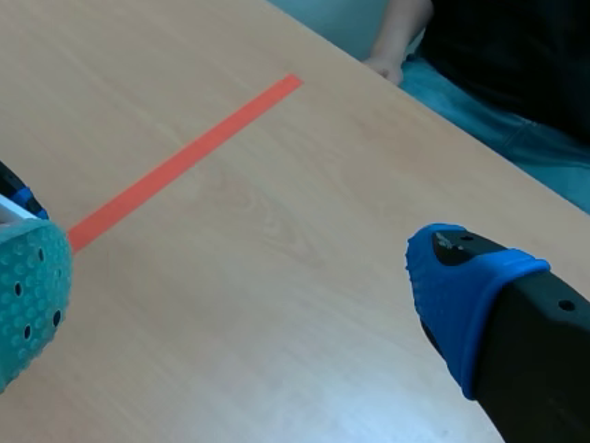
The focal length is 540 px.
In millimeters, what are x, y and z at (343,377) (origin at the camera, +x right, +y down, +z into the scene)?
(38, 121, 414)

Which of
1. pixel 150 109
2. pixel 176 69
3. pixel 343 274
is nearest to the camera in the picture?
pixel 343 274

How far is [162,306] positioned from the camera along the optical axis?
40.8 cm

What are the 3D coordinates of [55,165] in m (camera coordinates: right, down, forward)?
(-0.204, -0.048, 0.456)

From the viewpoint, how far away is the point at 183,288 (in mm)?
421

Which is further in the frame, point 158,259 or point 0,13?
point 0,13

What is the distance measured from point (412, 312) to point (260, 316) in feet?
0.447

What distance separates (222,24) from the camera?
0.633 m

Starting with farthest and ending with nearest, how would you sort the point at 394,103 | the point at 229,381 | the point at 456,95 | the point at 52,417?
the point at 456,95 → the point at 394,103 → the point at 229,381 → the point at 52,417

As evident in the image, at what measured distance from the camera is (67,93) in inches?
19.93

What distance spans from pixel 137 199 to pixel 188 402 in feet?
0.587

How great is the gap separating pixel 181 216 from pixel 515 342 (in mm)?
392

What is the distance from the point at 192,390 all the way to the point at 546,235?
0.407m

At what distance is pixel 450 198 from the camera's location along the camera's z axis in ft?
1.856

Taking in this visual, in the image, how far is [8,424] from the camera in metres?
0.335

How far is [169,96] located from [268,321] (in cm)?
25.7

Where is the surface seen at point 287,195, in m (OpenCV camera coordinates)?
(-0.007, -0.024, 0.507)

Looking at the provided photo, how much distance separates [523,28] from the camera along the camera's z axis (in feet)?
2.584

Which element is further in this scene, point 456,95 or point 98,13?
point 456,95

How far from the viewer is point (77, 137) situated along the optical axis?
479 millimetres

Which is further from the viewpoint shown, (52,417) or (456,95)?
(456,95)

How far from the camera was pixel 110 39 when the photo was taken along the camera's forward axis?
56.6 cm

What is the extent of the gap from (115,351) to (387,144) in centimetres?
35.6
